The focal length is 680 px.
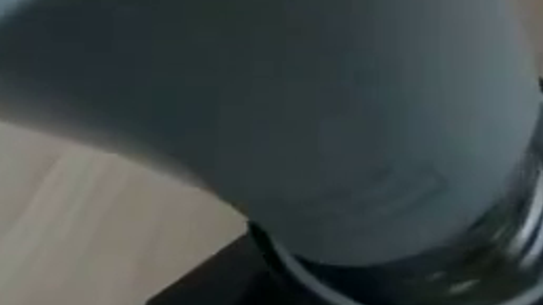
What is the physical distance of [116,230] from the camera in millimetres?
190

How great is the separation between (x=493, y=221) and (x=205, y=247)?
113mm

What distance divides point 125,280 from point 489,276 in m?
0.120

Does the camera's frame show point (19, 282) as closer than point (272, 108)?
No

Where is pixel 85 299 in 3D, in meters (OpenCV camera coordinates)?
(-0.045, 0.036, 0.176)

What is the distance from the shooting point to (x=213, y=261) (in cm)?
9.1

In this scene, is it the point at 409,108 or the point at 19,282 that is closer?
the point at 409,108

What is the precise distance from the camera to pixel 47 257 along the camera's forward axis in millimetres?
188

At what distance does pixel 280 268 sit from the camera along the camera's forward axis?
0.080 metres

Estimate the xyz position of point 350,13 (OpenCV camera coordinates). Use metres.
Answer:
(0.006, -0.010, 0.047)

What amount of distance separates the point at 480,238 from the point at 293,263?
0.021 metres

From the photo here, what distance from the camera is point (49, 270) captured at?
18.5cm

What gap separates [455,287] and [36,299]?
0.439 feet

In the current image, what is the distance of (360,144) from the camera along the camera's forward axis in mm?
57

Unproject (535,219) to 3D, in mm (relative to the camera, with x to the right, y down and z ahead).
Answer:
(31, 8, 76)

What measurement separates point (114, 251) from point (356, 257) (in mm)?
122

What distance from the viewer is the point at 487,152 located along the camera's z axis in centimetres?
6.6

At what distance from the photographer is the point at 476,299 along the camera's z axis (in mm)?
74

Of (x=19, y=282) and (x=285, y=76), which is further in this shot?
(x=19, y=282)

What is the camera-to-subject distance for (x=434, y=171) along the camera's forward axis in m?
0.063
